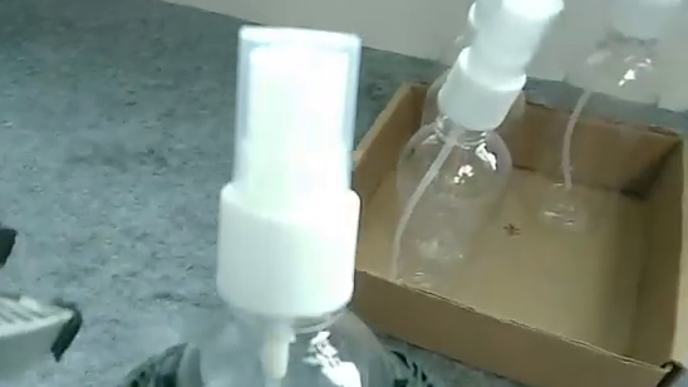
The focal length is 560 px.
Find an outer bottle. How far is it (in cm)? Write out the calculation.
Location: (617, 81)
Edges: (579, 66), (649, 105)
Span in the image = sqrt((649 - 579)^2 + (105 - 66)^2) = 80 px
Actual span ≈ 3.4 cm
Distance = focal length * actual span / span in the image = 560 * 3.4 / 80 = 23.8 cm
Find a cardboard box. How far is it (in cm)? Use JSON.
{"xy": [558, 310], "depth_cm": 26.3}
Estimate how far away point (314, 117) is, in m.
0.08
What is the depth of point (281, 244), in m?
0.09
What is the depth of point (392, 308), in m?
0.24
